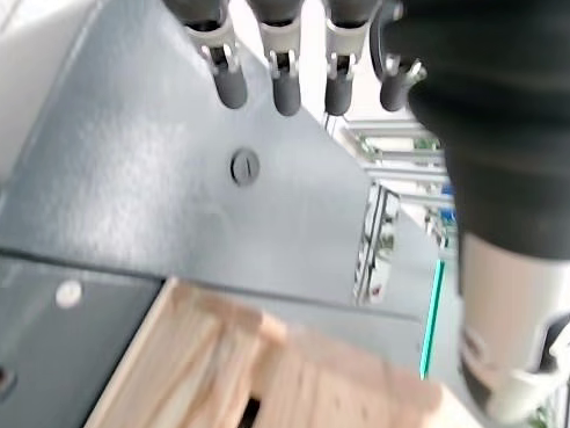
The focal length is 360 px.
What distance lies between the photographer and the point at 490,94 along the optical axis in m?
0.05

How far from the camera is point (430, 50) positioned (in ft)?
0.18

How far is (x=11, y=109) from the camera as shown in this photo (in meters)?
0.14

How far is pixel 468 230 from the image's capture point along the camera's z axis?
70mm

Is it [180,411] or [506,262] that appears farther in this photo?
[180,411]

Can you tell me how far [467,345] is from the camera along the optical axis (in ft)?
0.29

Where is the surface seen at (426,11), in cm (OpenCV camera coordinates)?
(2.1, -3.0, 5.3)

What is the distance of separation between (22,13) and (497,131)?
598 millimetres

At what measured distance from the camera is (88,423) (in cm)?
13.9

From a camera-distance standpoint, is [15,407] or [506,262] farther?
[15,407]

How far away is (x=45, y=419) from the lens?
126 mm

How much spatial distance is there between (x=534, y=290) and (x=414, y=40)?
0.171 ft

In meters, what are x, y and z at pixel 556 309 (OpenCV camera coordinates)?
(0.054, 0.019, 0.067)

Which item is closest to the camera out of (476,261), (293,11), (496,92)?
(496,92)

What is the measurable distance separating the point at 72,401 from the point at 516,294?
14.2 cm

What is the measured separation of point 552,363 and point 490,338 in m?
0.01

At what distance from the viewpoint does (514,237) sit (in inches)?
2.44

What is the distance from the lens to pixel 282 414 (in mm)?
109

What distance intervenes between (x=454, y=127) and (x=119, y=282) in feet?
0.43

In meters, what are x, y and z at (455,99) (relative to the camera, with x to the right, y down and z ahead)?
(0.027, -0.018, 0.056)

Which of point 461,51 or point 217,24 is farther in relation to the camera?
point 217,24

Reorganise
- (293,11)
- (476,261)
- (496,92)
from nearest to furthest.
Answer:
(496,92)
(476,261)
(293,11)
